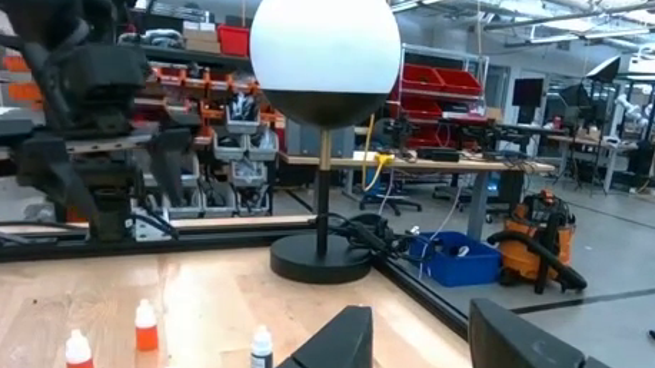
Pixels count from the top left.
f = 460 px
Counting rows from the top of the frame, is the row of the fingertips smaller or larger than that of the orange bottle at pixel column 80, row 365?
smaller
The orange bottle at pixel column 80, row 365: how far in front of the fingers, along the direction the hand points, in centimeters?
22.4 cm
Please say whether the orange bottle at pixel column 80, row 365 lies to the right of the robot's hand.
no
